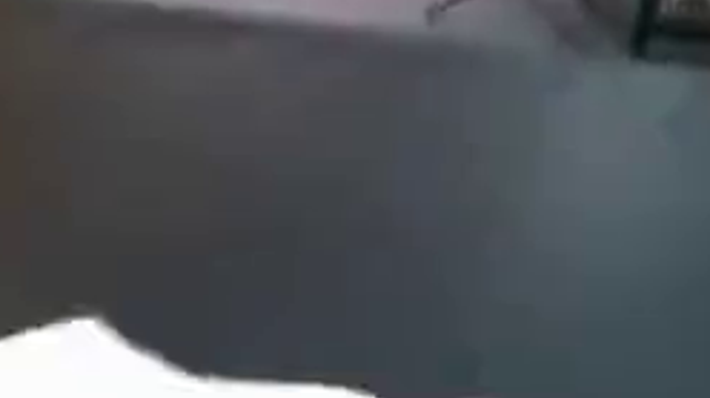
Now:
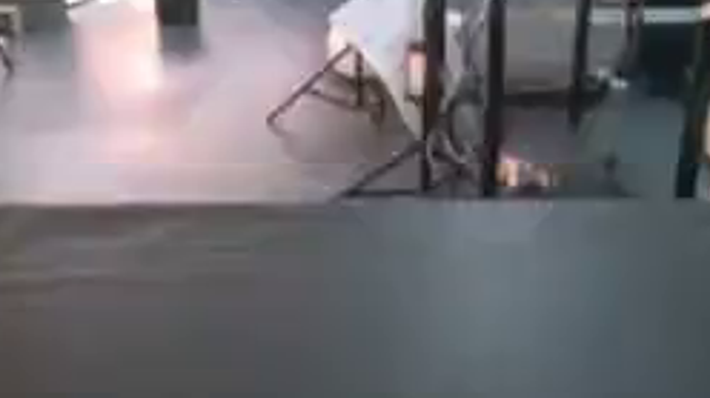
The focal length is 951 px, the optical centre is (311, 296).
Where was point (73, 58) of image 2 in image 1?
out of view
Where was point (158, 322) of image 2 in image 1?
[241, 167]
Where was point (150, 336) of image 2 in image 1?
[229, 183]
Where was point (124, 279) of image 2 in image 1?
[215, 107]
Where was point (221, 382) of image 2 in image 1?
[294, 252]
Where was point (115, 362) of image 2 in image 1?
[188, 209]
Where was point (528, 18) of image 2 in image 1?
out of view
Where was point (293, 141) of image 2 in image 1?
out of view
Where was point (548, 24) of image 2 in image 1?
out of view
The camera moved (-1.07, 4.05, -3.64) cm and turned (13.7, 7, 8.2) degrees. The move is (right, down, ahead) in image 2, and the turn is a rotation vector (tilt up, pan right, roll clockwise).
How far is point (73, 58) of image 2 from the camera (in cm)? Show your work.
Same point in image 1: out of view, so can't triangulate
Depth ≈ 467.6 cm
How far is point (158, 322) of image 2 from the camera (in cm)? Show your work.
Same point in image 1: (241, 167)
Lens distortion: small
Without the rotation = (241, 167) rotated by (-13.7, -7, -8.2) degrees = (121, 415)
Disparity in y = 415 - 322 = 93 px
Pixels from centre = 415 - 296 = 119 px
Depth = (focal length × move down - pixels from centre × move ahead) / disparity = (951 × 4.05 - 119 × (-3.64)) / 93 = (3851.55 - (-433.16)) / 93 = 4284.71 / 93 = 46.1 cm
